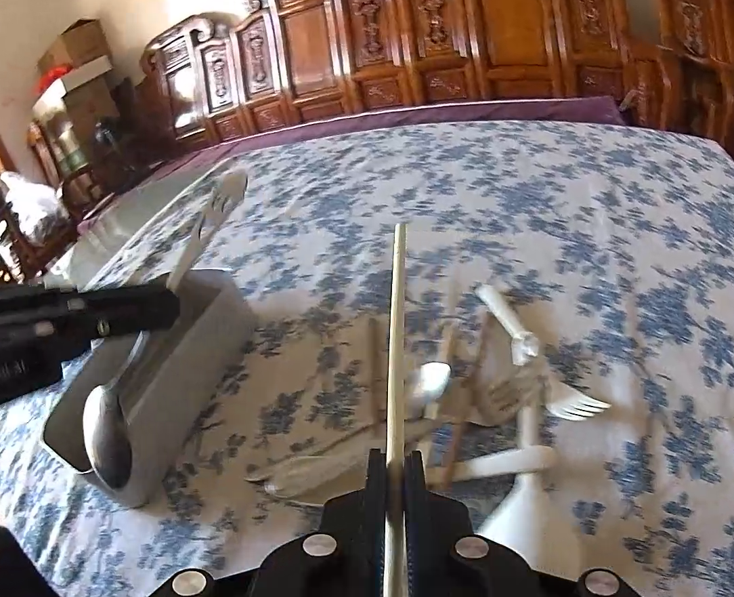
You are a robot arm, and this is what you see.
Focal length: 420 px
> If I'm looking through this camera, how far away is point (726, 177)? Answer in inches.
15.2 inches
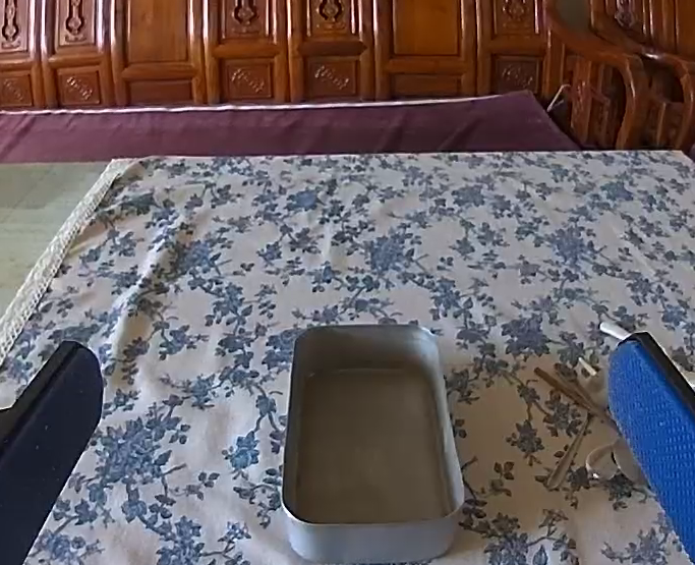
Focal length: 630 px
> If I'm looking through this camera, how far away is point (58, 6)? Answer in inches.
58.5 inches
